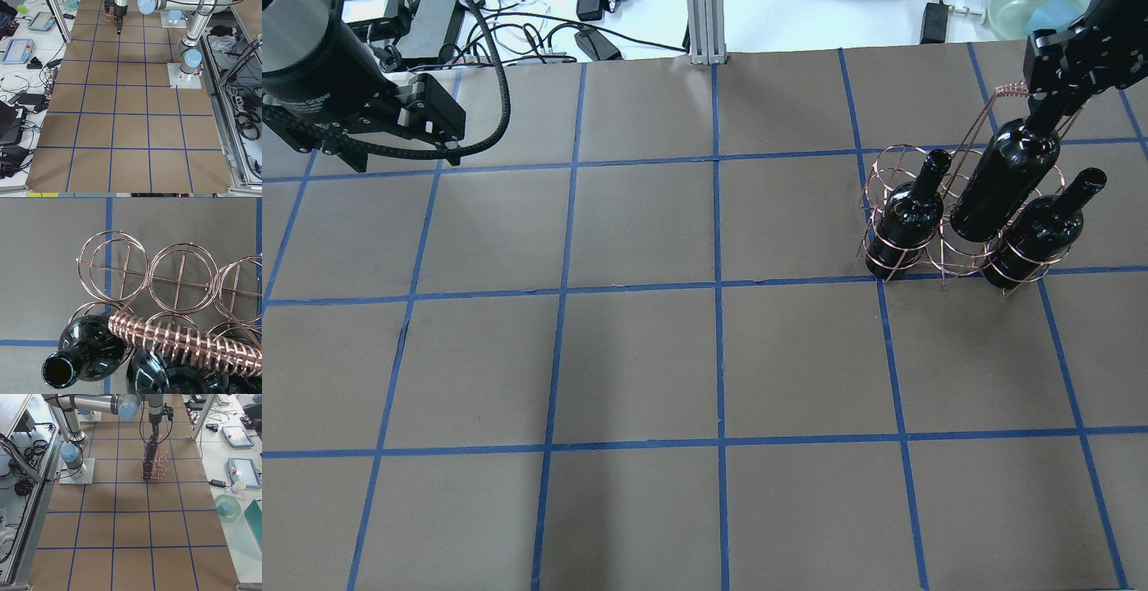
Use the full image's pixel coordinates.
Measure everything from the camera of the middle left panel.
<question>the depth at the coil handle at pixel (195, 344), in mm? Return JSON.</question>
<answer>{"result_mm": 155}</answer>
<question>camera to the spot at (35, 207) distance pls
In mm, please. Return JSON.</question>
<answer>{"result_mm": 496}</answer>
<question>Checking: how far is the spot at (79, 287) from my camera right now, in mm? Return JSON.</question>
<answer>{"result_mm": 490}</answer>
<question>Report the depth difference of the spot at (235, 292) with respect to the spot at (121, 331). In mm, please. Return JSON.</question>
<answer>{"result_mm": 295}</answer>
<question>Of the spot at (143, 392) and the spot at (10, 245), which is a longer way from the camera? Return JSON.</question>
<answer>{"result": "spot at (10, 245)"}</answer>
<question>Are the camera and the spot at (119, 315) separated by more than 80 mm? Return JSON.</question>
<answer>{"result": true}</answer>
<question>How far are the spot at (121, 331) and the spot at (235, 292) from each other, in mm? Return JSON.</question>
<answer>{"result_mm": 340}</answer>
